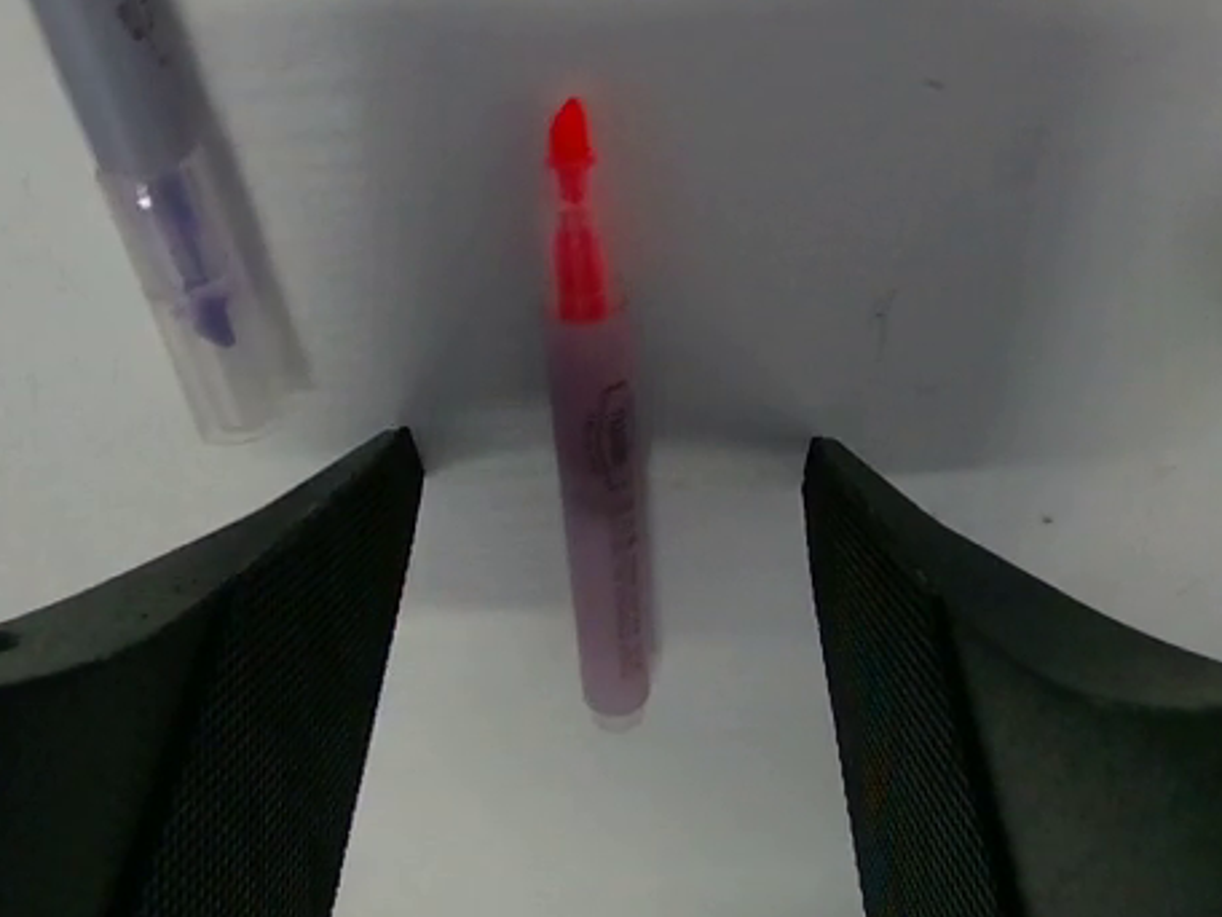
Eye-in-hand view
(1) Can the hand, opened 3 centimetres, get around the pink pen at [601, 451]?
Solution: Yes.
